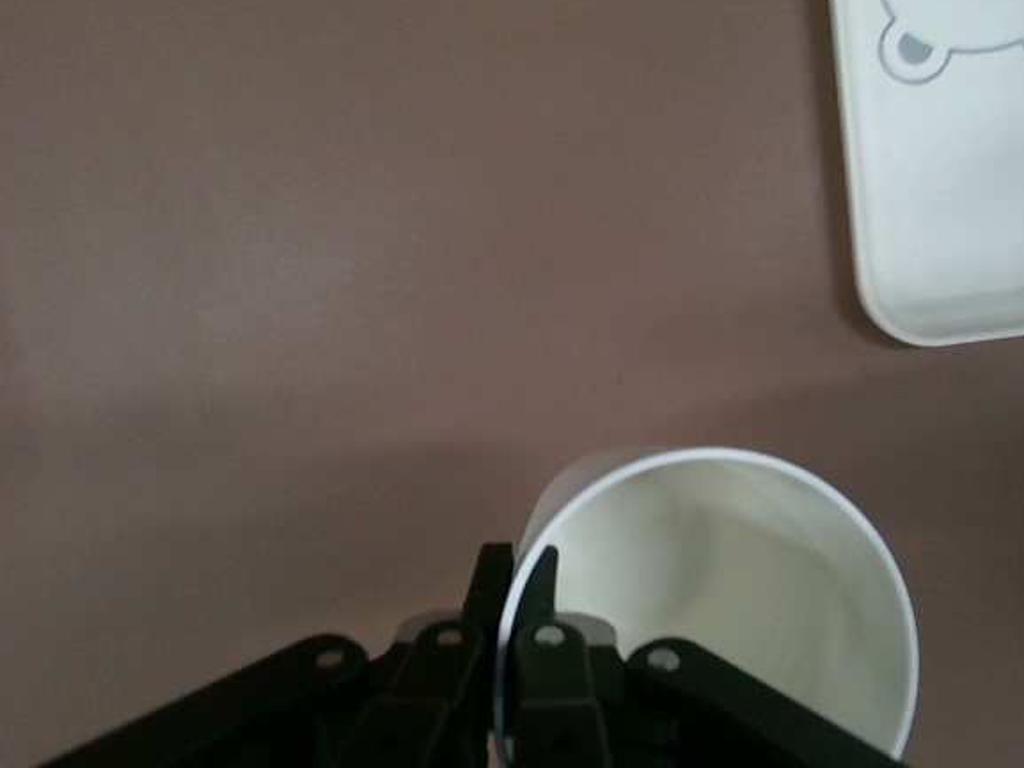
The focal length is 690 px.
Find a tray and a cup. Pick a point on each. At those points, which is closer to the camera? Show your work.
Tray: at (976, 27), depth ≈ 30.1 cm
Cup: at (728, 550), depth ≈ 18.6 cm
Comparison: 18.6 < 30.1
Closer to the camera: cup
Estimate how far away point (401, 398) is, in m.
0.322
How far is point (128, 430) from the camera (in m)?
0.326
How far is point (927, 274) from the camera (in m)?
0.309
